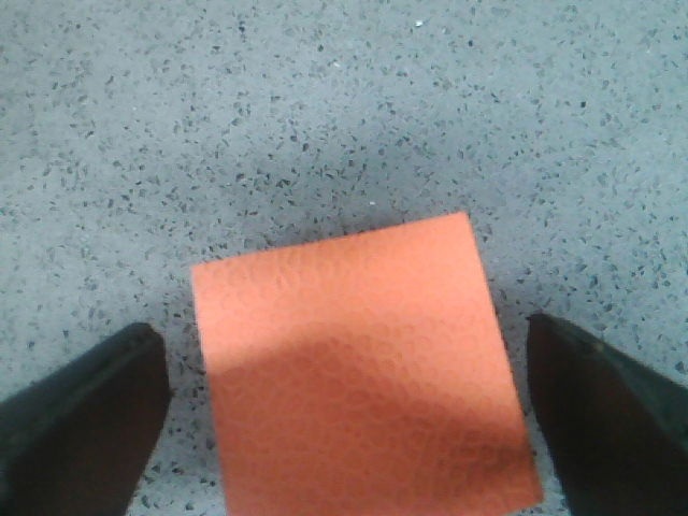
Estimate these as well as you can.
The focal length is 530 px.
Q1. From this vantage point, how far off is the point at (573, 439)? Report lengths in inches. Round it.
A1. approx. 4 in

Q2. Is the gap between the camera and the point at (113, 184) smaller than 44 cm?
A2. yes

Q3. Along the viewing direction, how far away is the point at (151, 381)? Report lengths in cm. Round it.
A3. approx. 10 cm

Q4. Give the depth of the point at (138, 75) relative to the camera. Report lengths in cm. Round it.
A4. approx. 19 cm

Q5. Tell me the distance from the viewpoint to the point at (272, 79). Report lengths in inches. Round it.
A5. approx. 8 in

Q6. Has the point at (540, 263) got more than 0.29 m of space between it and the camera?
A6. no

